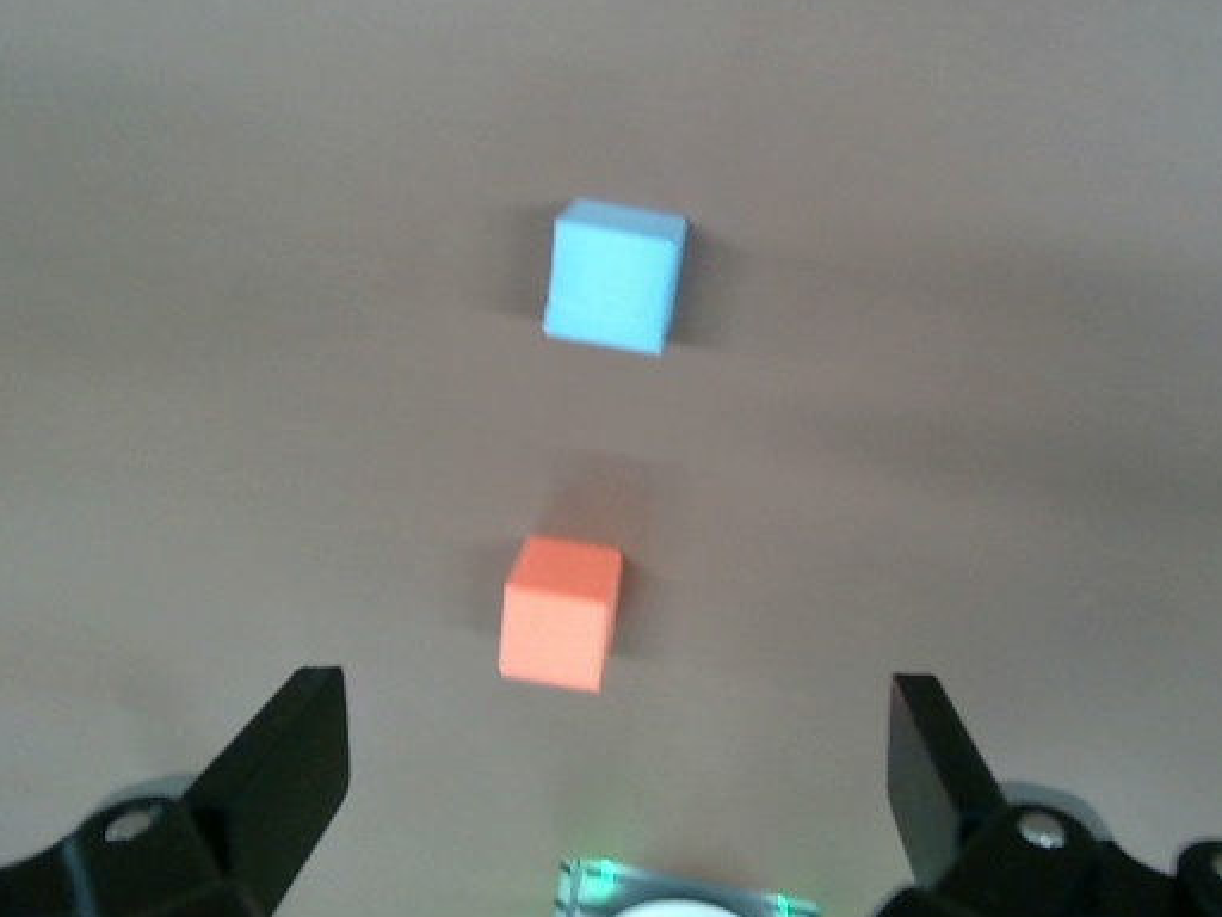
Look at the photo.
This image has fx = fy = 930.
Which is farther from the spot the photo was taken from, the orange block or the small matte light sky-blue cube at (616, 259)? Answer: the orange block
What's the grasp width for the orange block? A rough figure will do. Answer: 66 millimeters
